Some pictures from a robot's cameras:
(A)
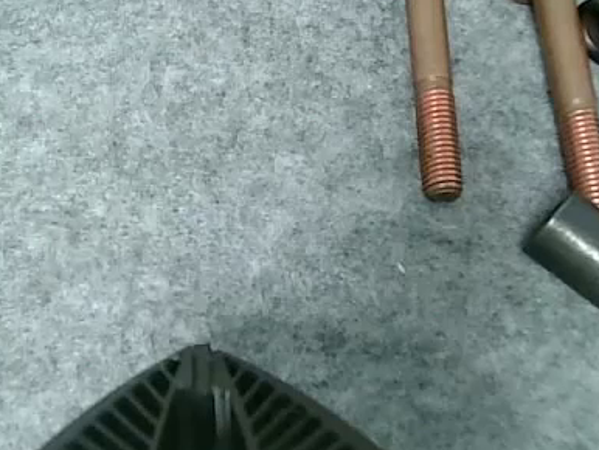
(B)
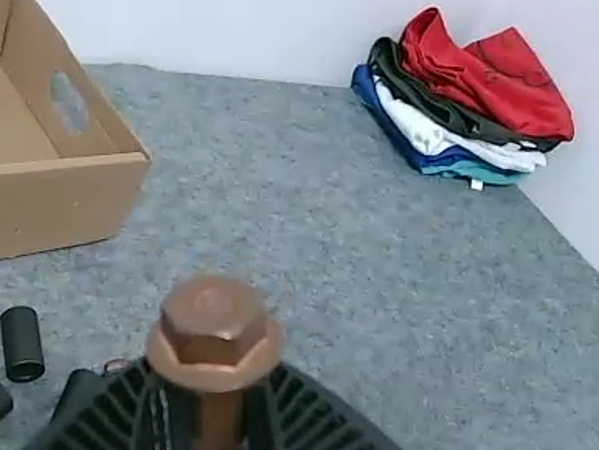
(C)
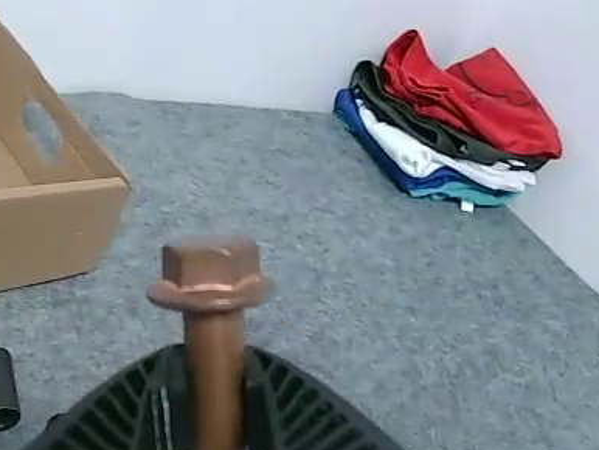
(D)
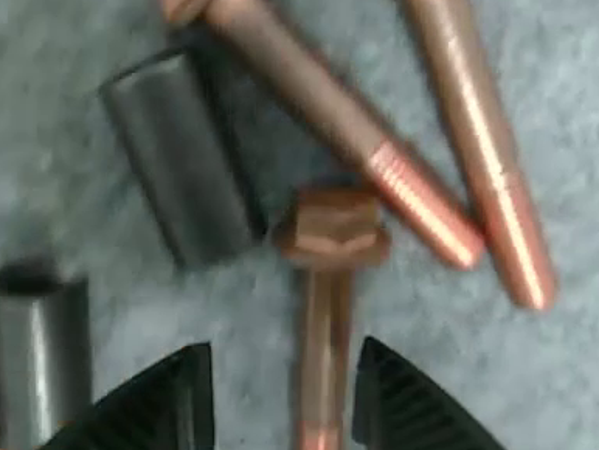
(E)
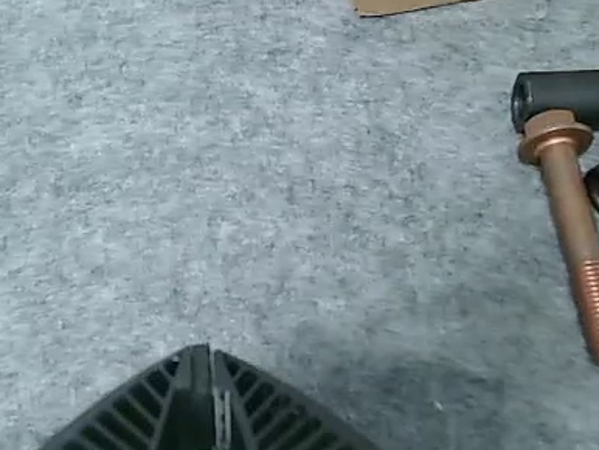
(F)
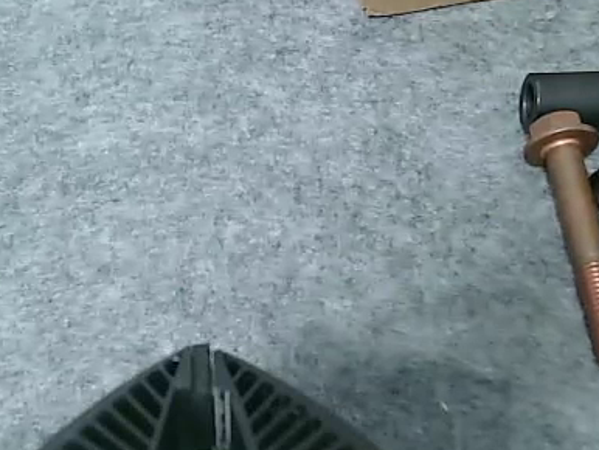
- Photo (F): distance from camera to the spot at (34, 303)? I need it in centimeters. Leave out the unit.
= 20.0
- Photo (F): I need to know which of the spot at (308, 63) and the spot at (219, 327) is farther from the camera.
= spot at (308, 63)
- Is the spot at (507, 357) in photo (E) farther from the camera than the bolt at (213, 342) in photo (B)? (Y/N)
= Y.
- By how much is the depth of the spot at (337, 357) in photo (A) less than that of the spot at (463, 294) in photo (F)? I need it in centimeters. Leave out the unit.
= 3.8
